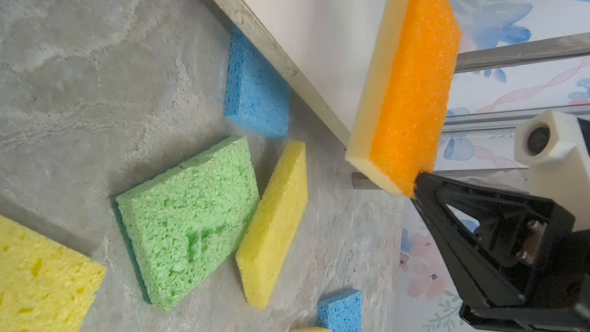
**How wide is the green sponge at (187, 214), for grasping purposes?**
To grasp the green sponge at (187, 214), the gripper must open about 73 mm.

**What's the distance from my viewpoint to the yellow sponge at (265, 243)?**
The distance from the camera to the yellow sponge at (265, 243) comes out to 273 mm.

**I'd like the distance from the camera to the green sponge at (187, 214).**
The green sponge at (187, 214) has a depth from the camera of 230 mm.

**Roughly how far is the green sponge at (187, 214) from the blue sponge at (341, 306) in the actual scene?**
Taking depth into account, the green sponge at (187, 214) and the blue sponge at (341, 306) are 308 mm apart.

